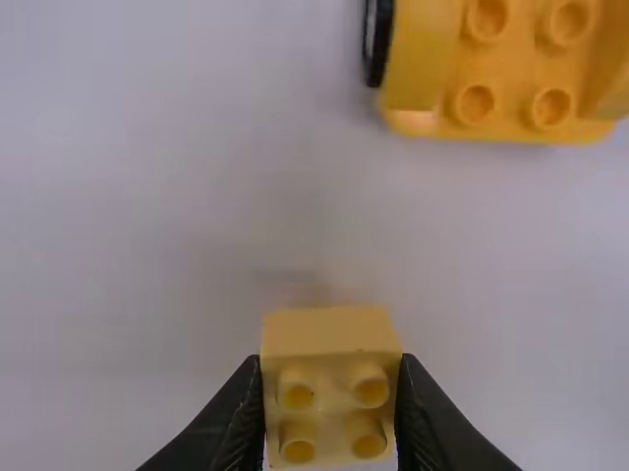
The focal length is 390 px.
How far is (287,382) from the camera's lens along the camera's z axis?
8.3 centimetres

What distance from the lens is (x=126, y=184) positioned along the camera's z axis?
10.5 centimetres

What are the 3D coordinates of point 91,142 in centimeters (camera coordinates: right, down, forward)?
(-6.1, -2.6, 10.1)

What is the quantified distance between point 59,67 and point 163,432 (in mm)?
117

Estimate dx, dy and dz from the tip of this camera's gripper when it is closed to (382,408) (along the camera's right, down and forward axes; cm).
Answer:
(1.3, 0.5, -0.6)

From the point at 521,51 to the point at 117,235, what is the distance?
110mm

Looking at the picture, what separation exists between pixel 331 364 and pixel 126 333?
0.072 metres

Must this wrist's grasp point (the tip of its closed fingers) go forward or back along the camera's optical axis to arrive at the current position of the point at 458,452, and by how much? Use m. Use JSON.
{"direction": "back", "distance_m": 0.041}

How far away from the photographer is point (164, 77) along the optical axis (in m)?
0.096

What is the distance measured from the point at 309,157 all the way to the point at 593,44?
66 mm

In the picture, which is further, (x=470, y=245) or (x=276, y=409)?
(x=470, y=245)

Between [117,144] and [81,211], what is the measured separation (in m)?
0.023

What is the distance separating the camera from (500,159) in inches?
4.11

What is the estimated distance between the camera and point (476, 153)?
0.340 ft

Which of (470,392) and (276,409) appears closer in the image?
(276,409)

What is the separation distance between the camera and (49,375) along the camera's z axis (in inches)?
4.87

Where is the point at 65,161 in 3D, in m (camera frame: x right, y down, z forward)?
(-0.070, -0.021, 0.103)

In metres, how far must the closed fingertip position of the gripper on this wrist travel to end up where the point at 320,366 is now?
0.011

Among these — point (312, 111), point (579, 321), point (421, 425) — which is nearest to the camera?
point (421, 425)

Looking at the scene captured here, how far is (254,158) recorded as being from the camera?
10.3 centimetres

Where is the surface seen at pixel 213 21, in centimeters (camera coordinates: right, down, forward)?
(-2.7, -5.3, 9.3)

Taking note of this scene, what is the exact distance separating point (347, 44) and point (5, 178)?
0.098m

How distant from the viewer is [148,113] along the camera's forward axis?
0.099 m

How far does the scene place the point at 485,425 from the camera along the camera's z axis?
0.437 feet

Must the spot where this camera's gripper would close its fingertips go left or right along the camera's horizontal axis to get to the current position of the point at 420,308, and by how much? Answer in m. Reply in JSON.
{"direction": "right", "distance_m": 0.029}

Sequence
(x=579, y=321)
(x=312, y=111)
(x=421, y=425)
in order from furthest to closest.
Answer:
1. (x=579, y=321)
2. (x=312, y=111)
3. (x=421, y=425)

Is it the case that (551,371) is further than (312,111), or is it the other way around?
(551,371)
